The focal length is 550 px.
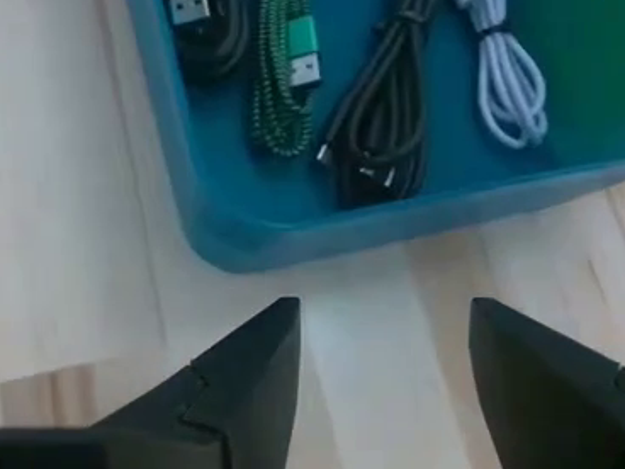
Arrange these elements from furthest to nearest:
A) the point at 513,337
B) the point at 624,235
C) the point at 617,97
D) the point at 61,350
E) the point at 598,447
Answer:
the point at 624,235 → the point at 617,97 → the point at 61,350 → the point at 513,337 → the point at 598,447

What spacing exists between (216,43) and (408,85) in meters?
0.072

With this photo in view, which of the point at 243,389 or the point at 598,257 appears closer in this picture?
the point at 243,389

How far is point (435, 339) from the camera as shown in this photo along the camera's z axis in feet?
0.657

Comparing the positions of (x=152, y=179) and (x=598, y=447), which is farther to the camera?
(x=152, y=179)

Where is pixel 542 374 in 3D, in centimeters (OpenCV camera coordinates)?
(3.2, 1.9, 7.6)

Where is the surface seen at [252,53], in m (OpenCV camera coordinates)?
(-0.022, -0.067, 0.206)

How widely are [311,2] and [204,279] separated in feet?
0.420

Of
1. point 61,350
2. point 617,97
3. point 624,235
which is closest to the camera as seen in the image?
point 61,350

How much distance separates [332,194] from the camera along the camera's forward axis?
203 mm

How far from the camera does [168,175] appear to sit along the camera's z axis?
17.7cm

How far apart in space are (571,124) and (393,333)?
0.128 metres

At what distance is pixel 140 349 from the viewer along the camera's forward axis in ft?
0.550

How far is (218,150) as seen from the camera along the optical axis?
7.68 inches

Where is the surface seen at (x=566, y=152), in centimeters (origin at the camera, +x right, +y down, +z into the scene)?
(11.4, -3.7, 24.2)

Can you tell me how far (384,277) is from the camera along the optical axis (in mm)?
202

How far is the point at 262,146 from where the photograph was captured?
0.654 ft

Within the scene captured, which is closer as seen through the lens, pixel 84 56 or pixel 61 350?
pixel 61 350

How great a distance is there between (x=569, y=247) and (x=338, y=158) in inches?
4.50

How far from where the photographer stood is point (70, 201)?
175mm

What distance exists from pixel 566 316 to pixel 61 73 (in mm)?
211

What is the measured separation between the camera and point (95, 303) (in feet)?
0.551

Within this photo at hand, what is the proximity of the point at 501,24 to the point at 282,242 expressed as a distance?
0.543 ft
